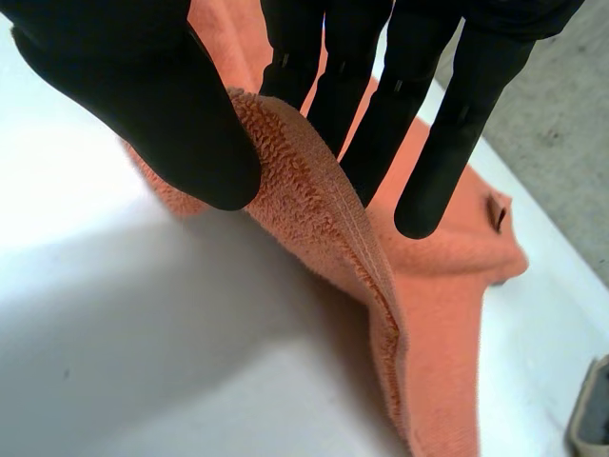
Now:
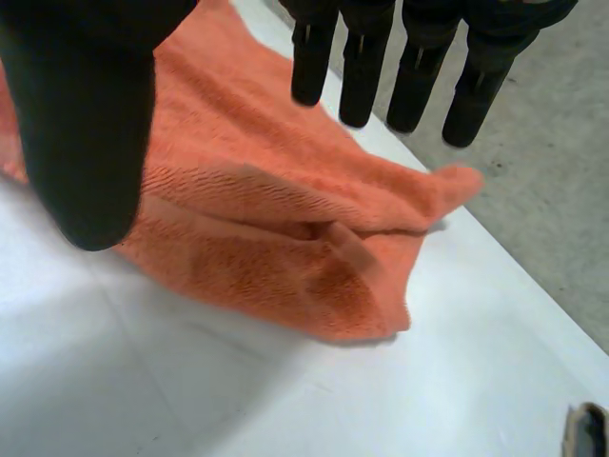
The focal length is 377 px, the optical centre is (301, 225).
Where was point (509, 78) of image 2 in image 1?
[578, 46]
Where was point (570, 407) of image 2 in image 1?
[594, 357]
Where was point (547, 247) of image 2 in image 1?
[594, 219]
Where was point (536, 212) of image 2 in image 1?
[587, 185]
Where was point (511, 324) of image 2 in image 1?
[548, 283]
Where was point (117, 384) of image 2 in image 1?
[254, 271]
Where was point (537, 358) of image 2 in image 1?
[569, 315]
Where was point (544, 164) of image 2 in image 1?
[603, 137]
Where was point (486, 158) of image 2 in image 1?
[543, 127]
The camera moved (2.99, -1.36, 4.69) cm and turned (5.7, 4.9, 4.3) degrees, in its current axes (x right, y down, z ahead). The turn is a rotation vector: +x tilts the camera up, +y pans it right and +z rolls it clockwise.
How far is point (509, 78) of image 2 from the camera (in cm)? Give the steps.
In image 1: (578, 46)
Lens distortion: small
Without the rotation = (578, 46) rotated by (-5.7, -4.9, -4.3) degrees = (510, 81)
Shift in y = 81 − 78 = 3 px, too small to triangulate
Depth by eye ≈ 52.6 cm
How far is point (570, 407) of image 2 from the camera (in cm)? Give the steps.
In image 1: (594, 357)
Lens distortion: small
Without the rotation = (594, 357) rotated by (-5.7, -4.9, -4.3) degrees = (565, 370)
Shift in y = 370 − 407 = -37 px
Pixels from centre = 370 − 225 = 145 px
Depth = (focal length × move down − pixels from centre × move ahead) ÷ shift = (377 × (-1.36) − 145 × 4.69) ÷ (-37) = (-512.72 − 680.05) ÷ (-37) = -1192.77 ÷ (-37) = 32.2 cm
